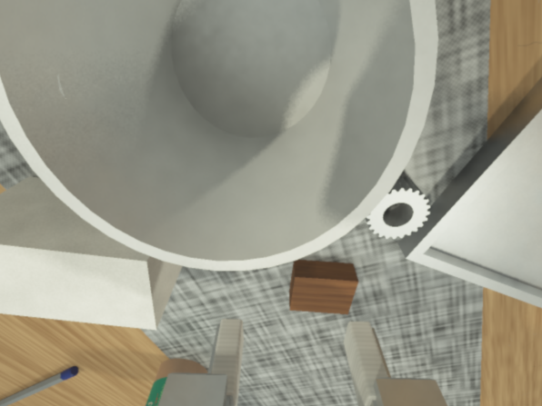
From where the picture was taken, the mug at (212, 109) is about 12.7cm away.
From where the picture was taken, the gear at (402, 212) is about 14.9cm away.
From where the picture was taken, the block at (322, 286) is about 16.8cm away.
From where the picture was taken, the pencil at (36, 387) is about 26.0cm away.
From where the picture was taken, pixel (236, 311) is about 20.4cm away.
